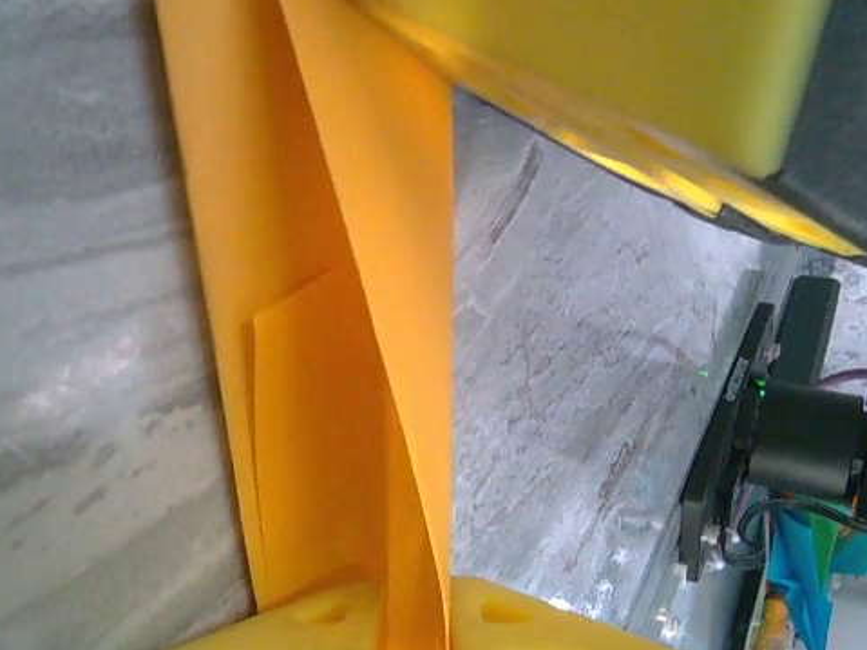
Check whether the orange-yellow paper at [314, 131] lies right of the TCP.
no
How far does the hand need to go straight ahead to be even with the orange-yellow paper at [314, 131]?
8 mm
